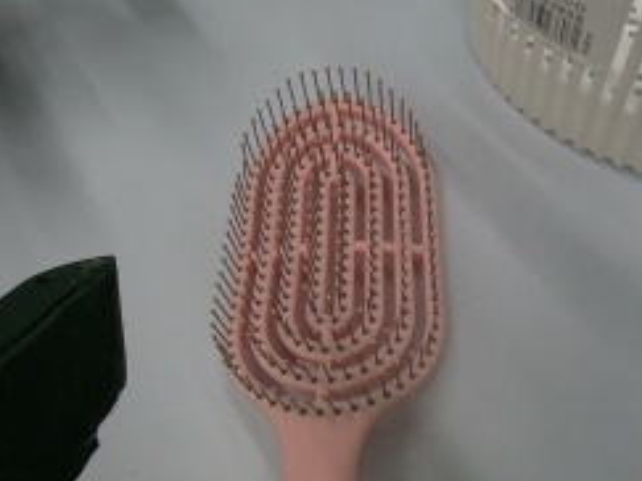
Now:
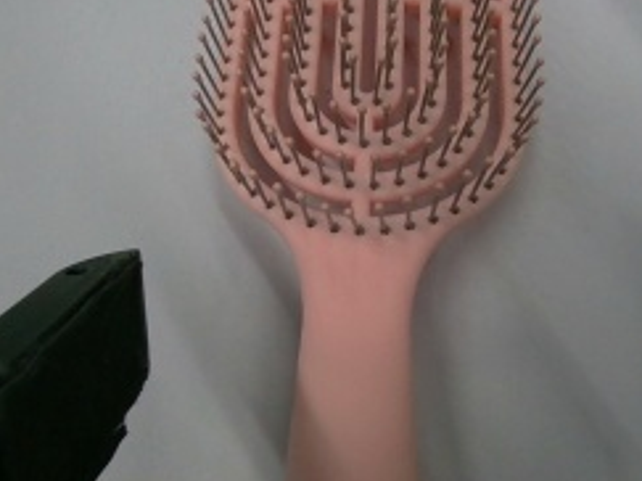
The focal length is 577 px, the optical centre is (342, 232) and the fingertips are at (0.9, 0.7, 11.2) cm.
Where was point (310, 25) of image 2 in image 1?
[291, 268]
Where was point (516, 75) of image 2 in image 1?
[434, 294]
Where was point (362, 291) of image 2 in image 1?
[321, 456]
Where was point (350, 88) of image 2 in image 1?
[316, 312]
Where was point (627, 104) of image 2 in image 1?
[519, 315]
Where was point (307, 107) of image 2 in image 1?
[288, 327]
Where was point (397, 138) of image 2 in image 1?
[348, 345]
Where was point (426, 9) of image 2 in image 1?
[369, 254]
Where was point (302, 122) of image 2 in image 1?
[285, 338]
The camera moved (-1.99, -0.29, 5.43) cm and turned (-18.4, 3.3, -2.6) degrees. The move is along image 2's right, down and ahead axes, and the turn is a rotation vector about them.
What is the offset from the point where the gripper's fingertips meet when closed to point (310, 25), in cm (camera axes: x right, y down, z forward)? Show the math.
In image 1: (291, 268)
Lens distortion: small
Without the rotation = (291, 268) rotated by (18.4, -3.3, 2.6) degrees = (257, 76)
Disparity in x = 257 - 310 = -53 px
Pixels from centre = 257 - 342 = -85 px
Depth = (focal length · move right - pixels from centre · move ahead) / disparity = (577 · (-1.99) - (-85) · 5.43) / (-53) = (-1148.23 - (-461.55)) / (-53) = -686.68 / (-53) = 13.0 cm
Right of the camera = (x - centre x) · depth / focal length = (310 - 342) · 13.0 / 577 = -0.7 cm
Down from the camera = (y - centre y) · depth / focal length = (25 - 232) · 13.0 / 577 = -4.7 cm
From the fingertips = (right, down, depth) - fingertips = (-0.7, -4.7, 13.0) - (0.9, 0.7, 11.2) = (-1.6, -5.4, 1.8) cm
Would the fingertips close on that exact spot? no
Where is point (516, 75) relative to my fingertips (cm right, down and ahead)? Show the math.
In image 1: (434, 294)
Lens distortion: small
Without the rotation = (434, 294) rotated by (18.4, -3.3, 2.6) degrees = (402, 110)
Disparity in x = 402 - 516 = -114 px
Pixels from centre = 402 - 342 = 60 px
Depth = (focal length · move right - pixels from centre · move ahead) / disparity = (577 · (-1.99) - 60 · 5.43) / (-114) = (-1148.23 - 325.8) / (-114) = -1474.03 / (-114) = 12.9 cm
Right of the camera = (x - centre x) · depth / focal length = (516 - 342) · 12.9 / 577 = 3.9 cm
Down from the camera = (y - centre y) · depth / focal length = (75 - 232) · 12.9 / 577 = -3.5 cm
From the fingertips = (right, down, depth) - fingertips = (3.9, -3.5, 12.9) - (0.9, 0.7, 11.2) = (3.0, -4.2, 1.7) cm
Would the fingertips close on that exact spot? no
